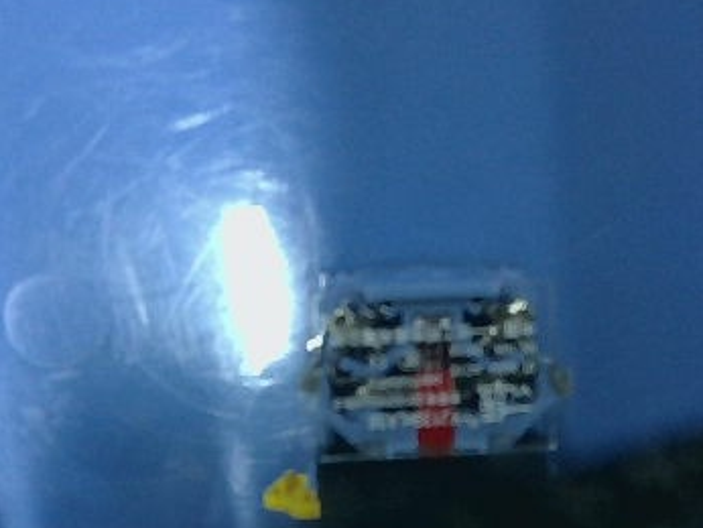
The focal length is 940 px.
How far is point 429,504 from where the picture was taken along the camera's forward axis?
0.127m

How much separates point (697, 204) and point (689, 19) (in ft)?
0.091

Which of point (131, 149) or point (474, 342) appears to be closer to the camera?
point (474, 342)

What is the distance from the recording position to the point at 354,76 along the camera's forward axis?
0.146 metres

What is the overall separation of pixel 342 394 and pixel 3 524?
0.227 ft

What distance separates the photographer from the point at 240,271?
15.0 centimetres

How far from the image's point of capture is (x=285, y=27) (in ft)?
0.476

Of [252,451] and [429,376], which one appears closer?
[429,376]

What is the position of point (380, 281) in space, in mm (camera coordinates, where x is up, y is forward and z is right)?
(-3, 150, 5)

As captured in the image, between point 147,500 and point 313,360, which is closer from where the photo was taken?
point 313,360

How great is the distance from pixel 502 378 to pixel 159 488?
64 mm

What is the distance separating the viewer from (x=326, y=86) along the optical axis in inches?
5.75

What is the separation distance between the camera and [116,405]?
0.153 metres

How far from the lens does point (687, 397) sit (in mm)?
152

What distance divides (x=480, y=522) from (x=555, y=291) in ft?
0.129

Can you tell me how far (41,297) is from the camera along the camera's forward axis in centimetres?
15.1

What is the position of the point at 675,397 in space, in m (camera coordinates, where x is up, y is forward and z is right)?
(-0.022, 0.152, 0.053)

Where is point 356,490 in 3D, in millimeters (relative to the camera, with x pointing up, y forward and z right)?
(-31, 127, 1)

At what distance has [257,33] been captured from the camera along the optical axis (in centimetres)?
14.5

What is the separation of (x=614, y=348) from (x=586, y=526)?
3.1 centimetres

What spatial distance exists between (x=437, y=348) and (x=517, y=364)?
11 mm
